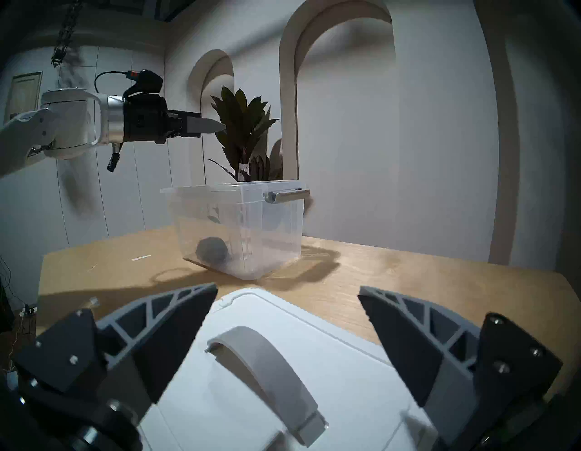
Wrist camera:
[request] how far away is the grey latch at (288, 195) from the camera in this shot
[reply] 35.4 centimetres.
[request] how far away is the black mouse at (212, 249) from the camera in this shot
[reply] 40.7 centimetres.
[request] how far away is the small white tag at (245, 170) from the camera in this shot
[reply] 158.1 centimetres.
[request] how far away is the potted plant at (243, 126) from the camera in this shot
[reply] 146.4 centimetres.
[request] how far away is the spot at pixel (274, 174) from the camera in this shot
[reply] 158.1 centimetres.
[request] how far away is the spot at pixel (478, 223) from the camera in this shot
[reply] 100.9 centimetres.
